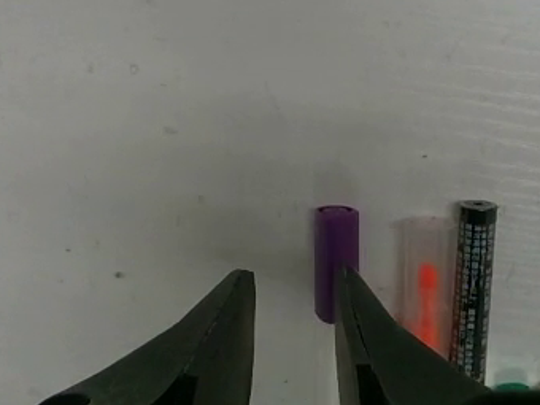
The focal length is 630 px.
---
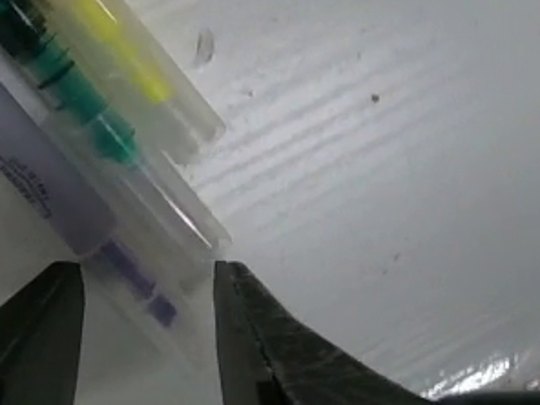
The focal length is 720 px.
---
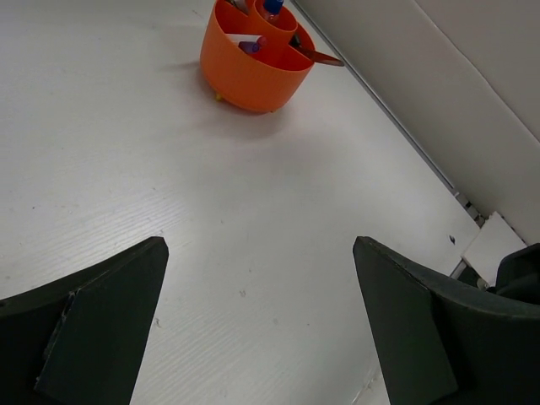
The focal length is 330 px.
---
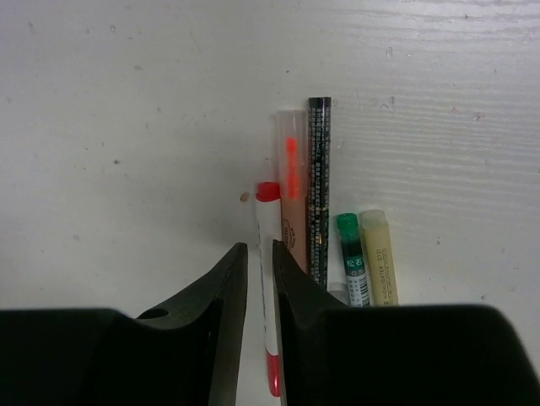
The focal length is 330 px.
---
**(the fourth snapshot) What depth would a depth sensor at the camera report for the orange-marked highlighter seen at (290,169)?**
about 15.0 cm

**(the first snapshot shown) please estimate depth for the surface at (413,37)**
about 15.7 cm

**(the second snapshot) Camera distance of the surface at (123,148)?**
about 14.1 cm

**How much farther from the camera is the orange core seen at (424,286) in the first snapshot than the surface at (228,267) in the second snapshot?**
3.0 cm

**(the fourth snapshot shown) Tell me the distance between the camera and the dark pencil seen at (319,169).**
about 14.6 cm

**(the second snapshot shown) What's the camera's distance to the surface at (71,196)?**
about 14.0 cm

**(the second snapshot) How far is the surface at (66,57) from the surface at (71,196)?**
about 2.8 cm

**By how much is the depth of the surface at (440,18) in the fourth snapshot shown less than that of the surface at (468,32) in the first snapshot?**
2.6 cm

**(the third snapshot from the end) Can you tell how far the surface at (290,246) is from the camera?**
about 16.2 cm

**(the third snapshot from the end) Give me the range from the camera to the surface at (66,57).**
about 12.9 cm

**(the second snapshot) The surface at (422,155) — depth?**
about 16.5 cm

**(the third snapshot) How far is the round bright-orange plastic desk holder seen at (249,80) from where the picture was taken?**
about 41.2 cm

